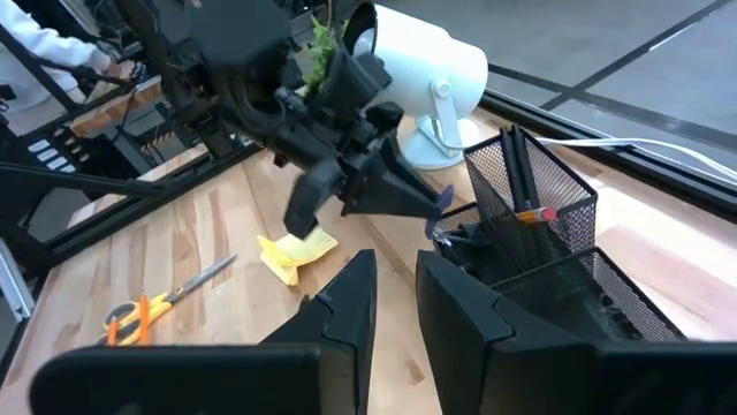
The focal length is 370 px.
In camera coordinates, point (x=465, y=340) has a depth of 7.1 centimetres.
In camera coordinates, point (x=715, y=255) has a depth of 28.2 centimetres.
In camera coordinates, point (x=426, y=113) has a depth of 43.4 centimetres.
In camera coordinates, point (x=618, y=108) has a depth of 169.9 centimetres.
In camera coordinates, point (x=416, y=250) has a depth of 38.9 centimetres.
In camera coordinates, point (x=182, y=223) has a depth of 59.9 centimetres.
